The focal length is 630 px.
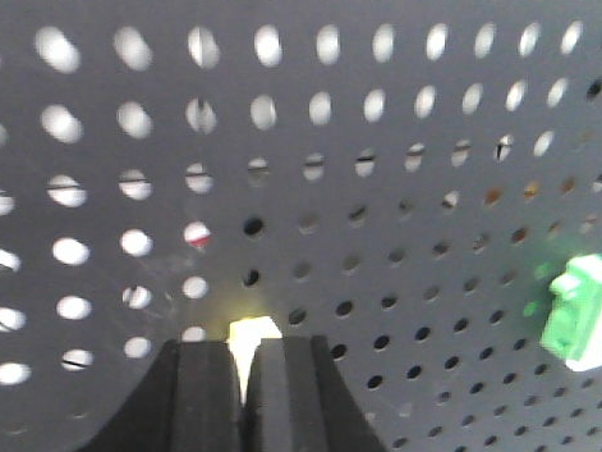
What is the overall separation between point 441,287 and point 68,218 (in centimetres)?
12.3

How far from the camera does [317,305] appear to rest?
191 millimetres

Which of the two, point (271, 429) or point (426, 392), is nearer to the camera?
point (271, 429)

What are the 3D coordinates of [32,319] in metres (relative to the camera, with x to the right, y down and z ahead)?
(-0.066, 0.023, 0.152)

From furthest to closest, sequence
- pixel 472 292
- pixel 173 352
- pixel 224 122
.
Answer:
pixel 472 292
pixel 224 122
pixel 173 352

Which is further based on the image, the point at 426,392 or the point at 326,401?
the point at 426,392

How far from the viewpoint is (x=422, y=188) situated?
0.190 m

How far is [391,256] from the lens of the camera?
7.74 inches

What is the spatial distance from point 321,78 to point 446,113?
0.042 meters

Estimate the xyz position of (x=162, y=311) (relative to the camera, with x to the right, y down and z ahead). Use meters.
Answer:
(-0.037, 0.023, 0.168)

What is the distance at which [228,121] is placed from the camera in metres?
0.154

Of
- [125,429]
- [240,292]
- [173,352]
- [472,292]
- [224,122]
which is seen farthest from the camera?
[472,292]

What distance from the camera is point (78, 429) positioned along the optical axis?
0.561 ft

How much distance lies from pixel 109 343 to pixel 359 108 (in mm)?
91

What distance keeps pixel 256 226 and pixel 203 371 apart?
0.255 ft

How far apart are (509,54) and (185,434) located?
14.5 cm

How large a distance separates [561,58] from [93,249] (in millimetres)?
144

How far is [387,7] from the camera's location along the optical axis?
0.524ft

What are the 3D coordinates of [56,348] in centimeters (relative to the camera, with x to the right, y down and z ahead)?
(-6.3, 3.2, 15.8)

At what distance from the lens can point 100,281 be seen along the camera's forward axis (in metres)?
0.156

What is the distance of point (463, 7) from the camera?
0.556 feet

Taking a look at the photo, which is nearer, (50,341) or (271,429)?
(271,429)

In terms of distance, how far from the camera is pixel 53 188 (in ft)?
0.463
